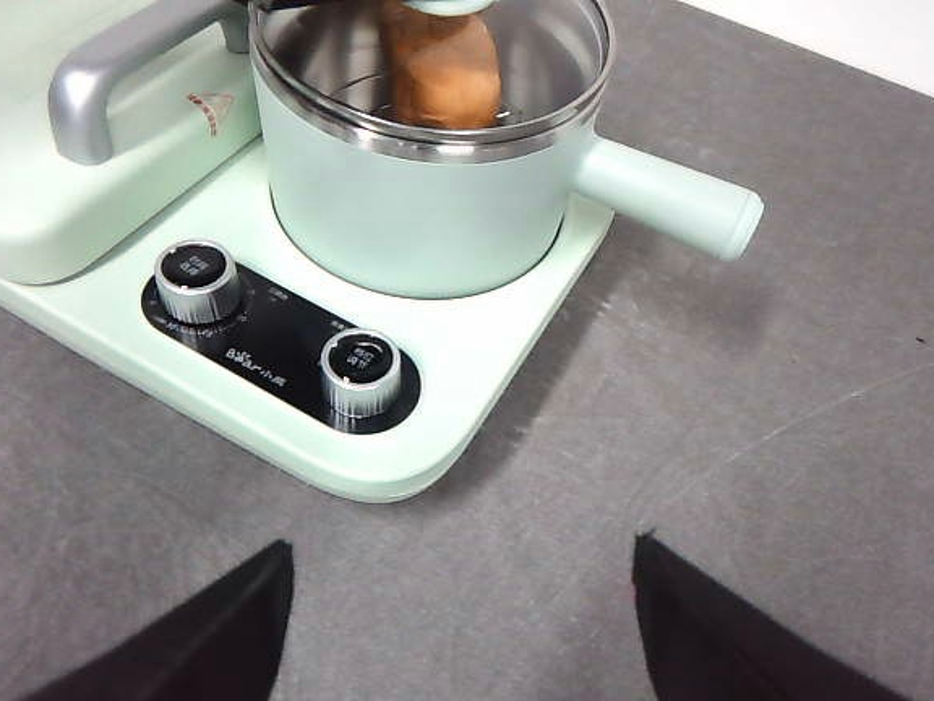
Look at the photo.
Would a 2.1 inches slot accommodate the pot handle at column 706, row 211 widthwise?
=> Yes.
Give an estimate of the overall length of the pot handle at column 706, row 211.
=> 3.1 inches.
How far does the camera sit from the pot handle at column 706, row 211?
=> 12.3 inches.
